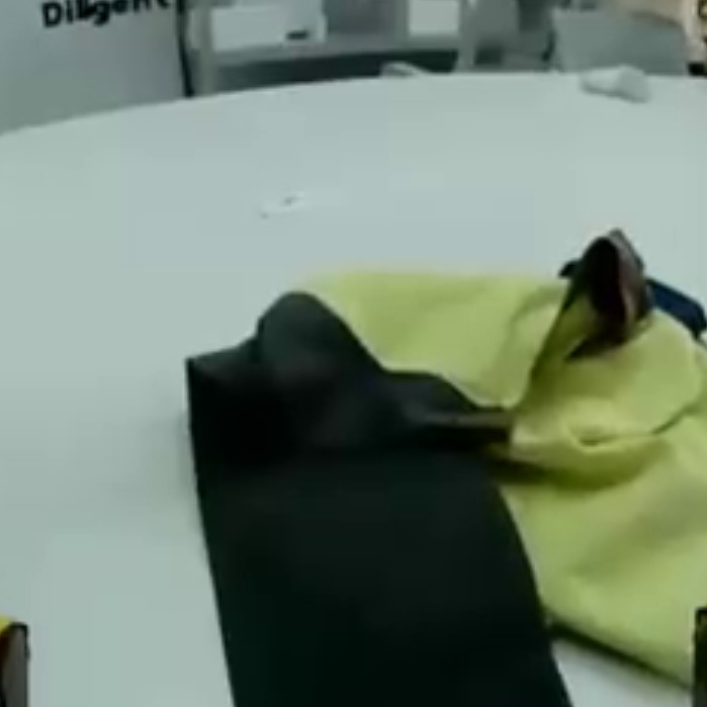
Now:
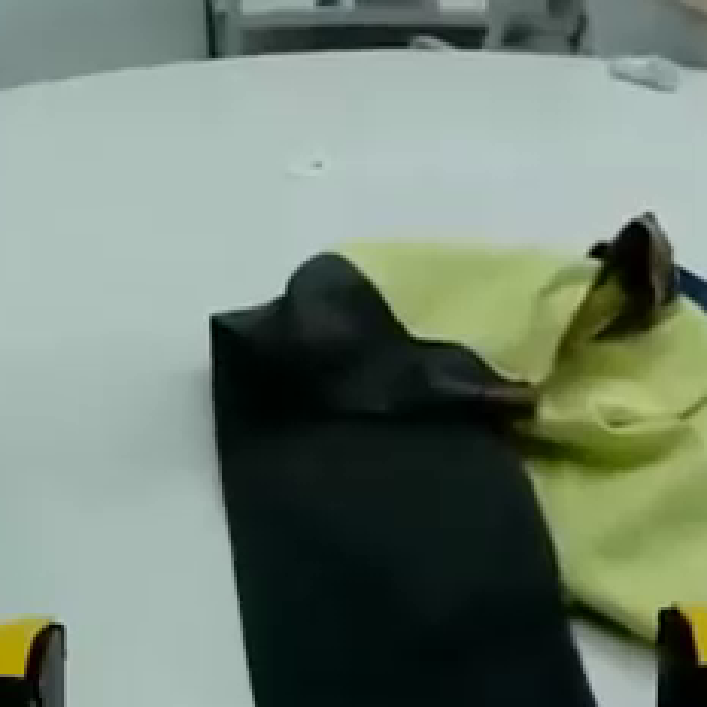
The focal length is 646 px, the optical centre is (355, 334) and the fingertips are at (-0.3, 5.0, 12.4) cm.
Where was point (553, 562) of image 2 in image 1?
[532, 585]
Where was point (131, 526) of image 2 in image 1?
[113, 564]
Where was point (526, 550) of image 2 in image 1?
[505, 575]
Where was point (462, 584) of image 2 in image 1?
[442, 611]
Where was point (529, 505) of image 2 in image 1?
[506, 529]
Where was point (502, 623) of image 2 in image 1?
[483, 648]
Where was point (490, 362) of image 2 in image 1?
[463, 389]
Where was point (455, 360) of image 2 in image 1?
[428, 389]
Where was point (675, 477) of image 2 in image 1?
[652, 492]
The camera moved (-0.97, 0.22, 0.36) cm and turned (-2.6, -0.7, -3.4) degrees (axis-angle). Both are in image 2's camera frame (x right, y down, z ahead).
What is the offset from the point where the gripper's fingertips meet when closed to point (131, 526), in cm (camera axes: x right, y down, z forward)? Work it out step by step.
Same point in image 1: (113, 564)
Lens distortion: too large to triangulate
Estimated depth ≈ 23.2 cm
Right of the camera ≈ -8.7 cm
Down from the camera ≈ 7.5 cm
Offset = (right, down, depth) - fingertips = (-8.7, 7.5, 23.2) - (-0.3, 5.0, 12.4) = (-8.4, 2.5, 10.8) cm
Between the fingers? no
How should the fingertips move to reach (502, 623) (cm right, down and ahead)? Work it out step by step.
Same point in image 1: (483, 648)
Lens distortion: too large to triangulate
Estimated depth ≈ 19.3 cm
Right of the camera ≈ 4.8 cm
Down from the camera ≈ 9.5 cm
Offset = (right, down, depth) - fingertips = (4.8, 9.5, 19.3) - (-0.3, 5.0, 12.4) = (5.1, 4.5, 6.9) cm
Between the fingers? no
